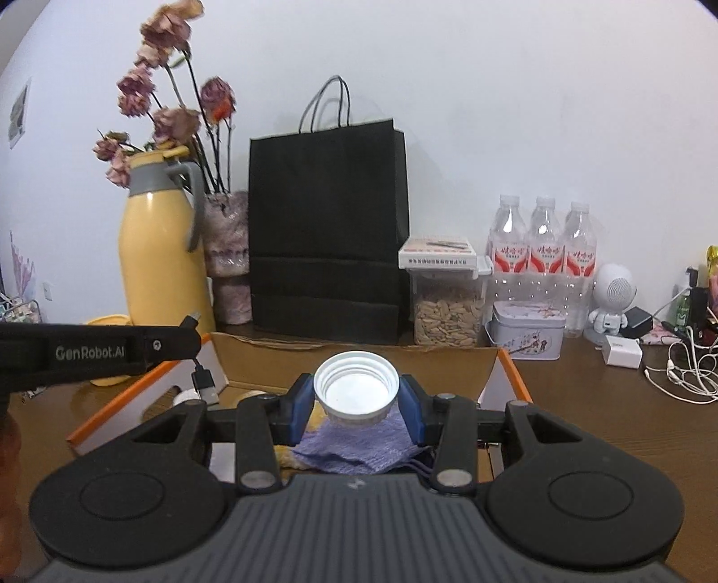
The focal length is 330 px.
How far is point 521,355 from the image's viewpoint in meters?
0.41

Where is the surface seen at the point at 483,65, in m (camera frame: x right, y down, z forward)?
(0.188, -0.357, 0.385)

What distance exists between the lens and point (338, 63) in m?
0.44

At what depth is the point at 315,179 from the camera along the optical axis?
0.42 metres

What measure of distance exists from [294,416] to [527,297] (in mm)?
441

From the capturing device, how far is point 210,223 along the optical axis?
19.33 inches

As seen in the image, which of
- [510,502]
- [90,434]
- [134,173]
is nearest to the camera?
[510,502]

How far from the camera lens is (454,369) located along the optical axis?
316mm

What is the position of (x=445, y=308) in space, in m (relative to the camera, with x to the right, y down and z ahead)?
(0.112, 0.008, 0.422)

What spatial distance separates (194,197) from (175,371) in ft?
0.71

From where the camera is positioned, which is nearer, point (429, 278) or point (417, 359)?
point (417, 359)

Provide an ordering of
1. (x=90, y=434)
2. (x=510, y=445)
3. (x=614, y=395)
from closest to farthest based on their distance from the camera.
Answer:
(x=510, y=445) → (x=90, y=434) → (x=614, y=395)

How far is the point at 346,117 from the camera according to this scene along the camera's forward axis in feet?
1.54

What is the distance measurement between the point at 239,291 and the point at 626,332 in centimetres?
65.9

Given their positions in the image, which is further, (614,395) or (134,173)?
(134,173)

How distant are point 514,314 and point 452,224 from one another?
169 mm

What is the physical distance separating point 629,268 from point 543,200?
227mm

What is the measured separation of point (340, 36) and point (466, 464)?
1.921 ft

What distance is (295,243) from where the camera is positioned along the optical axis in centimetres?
46.7

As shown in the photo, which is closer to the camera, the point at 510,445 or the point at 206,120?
the point at 510,445

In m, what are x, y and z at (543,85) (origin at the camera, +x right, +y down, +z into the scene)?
(0.281, -0.329, 0.372)

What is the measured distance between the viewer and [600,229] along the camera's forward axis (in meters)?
0.43

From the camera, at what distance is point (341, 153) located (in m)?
0.39
